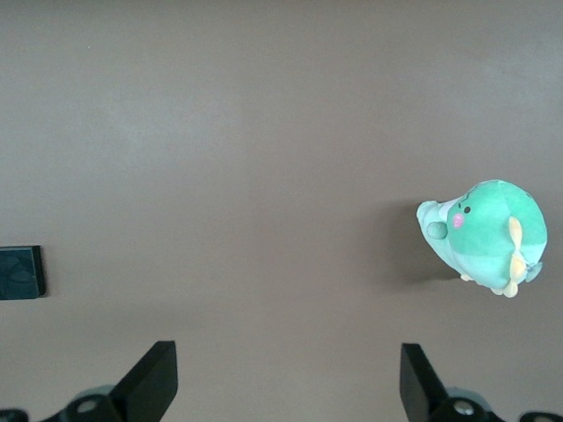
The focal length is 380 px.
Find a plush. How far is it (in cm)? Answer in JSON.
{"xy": [488, 232], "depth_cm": 40.6}
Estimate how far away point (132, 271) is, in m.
0.599
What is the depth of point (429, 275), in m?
0.593
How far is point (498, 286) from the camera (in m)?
0.426
